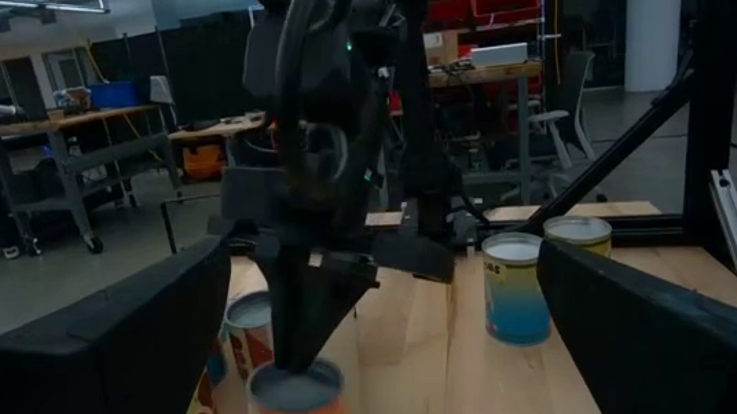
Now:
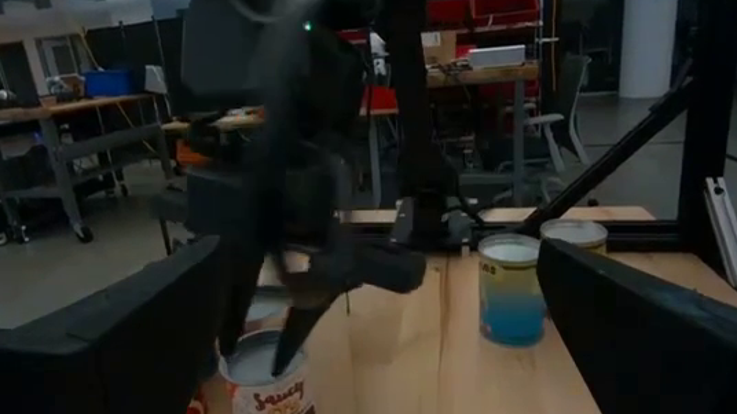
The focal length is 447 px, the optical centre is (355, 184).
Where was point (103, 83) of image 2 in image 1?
[109, 95]
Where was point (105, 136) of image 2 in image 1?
[112, 147]
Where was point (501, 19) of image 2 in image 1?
[502, 18]
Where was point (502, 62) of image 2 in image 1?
[504, 60]
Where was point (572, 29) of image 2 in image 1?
[575, 24]
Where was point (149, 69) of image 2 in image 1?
[153, 79]
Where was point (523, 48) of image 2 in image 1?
[525, 46]
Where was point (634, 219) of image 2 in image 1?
[640, 214]
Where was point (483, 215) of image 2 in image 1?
[488, 214]
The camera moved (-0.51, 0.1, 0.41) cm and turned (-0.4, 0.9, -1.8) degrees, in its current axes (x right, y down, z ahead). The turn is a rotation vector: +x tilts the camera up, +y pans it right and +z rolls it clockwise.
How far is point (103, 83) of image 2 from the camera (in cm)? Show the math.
Match in image 1: (109, 95)
Lens distortion: small
Corrected for the turn = (109, 95) rotated by (0.4, -0.9, 1.8) degrees = (102, 83)
Parallax in x = 102 − 103 = -1 px, too small to triangulate
Estimated depth ≈ 348.0 cm
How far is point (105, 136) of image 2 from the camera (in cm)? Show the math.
Match in image 1: (112, 147)
Lens distortion: small
Corrected for the turn = (112, 147) rotated by (0.4, -0.9, 1.8) degrees = (104, 136)
Parallax in x = 104 − 105 = -1 px, too small to triangulate
Estimated depth ≈ 347.1 cm
